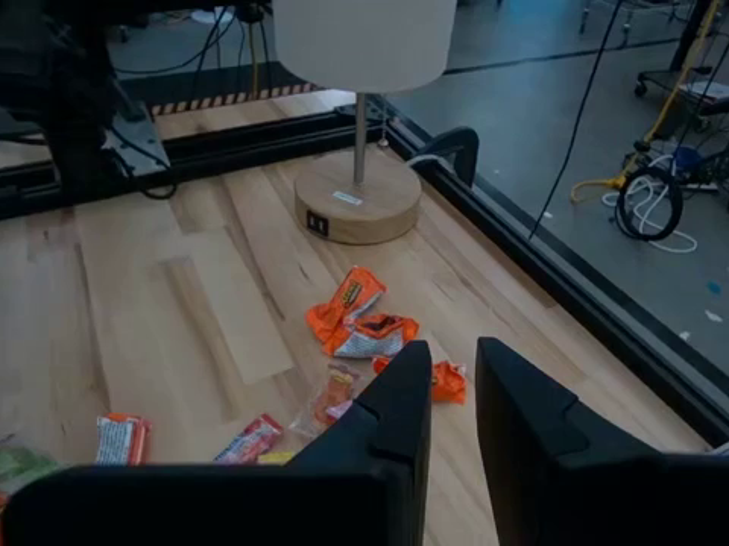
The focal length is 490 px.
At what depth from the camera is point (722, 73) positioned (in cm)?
292.4

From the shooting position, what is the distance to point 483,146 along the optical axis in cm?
246.7

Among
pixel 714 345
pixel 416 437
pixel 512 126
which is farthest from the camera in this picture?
pixel 512 126

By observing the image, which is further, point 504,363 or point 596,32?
point 596,32

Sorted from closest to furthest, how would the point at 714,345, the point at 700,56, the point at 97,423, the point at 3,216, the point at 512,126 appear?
the point at 97,423 < the point at 3,216 < the point at 714,345 < the point at 512,126 < the point at 700,56

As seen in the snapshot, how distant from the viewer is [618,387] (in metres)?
0.40

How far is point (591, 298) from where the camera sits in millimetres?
444

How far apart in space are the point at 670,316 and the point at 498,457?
1.85 metres

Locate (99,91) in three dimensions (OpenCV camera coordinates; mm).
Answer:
(-264, -181, 505)

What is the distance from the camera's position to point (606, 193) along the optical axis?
2166mm

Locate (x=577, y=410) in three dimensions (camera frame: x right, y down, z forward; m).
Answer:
(0.031, 0.020, 0.069)

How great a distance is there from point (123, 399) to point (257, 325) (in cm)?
11.6

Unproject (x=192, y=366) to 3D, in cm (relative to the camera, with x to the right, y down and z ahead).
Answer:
(-13.7, 7.5, 40.1)

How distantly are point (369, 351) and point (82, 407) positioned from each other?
216 millimetres

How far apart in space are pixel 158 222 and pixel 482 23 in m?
4.12

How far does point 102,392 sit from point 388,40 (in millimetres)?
348

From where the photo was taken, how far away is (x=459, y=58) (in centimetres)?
332.0

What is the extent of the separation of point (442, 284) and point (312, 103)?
412 mm

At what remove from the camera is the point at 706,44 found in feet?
9.51

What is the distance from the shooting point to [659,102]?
294.5 cm

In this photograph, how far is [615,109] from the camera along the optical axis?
285.0 centimetres

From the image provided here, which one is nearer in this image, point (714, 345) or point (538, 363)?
point (538, 363)
